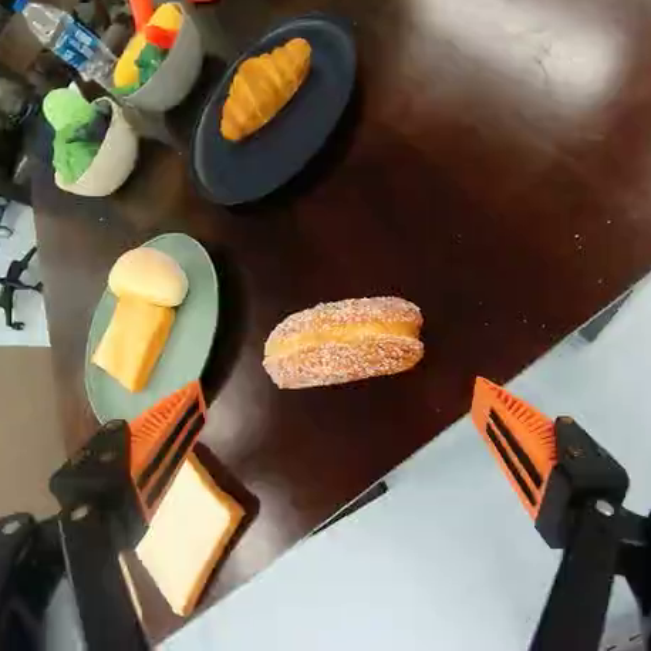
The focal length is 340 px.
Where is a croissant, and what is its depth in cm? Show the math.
Location: (267, 88)
Opposite edges: (220, 126), (306, 40)
Span in the image = sqrt((306 - 220)^2 + (126 - 40)^2) = 122 px
True span ≈ 13.6 cm
Distance = focal length * true span / span in the image = 340 * 13.6 / 122 = 37.9 cm
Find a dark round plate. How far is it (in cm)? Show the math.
Location: (243, 179)
Opposite edges: (211, 198), (337, 21)
Span in the image = sqrt((337 - 211)^2 + (198 - 21)^2) = 217 px
True span ≈ 24.6 cm
Distance = focal length * true span / span in the image = 340 * 24.6 / 217 = 38.5 cm
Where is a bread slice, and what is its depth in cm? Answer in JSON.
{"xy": [192, 533], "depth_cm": 29.7}
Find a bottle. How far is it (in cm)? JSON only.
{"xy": [67, 37], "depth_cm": 50.9}
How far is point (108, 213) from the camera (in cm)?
57.0
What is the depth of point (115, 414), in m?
0.405
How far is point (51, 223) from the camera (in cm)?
67.5
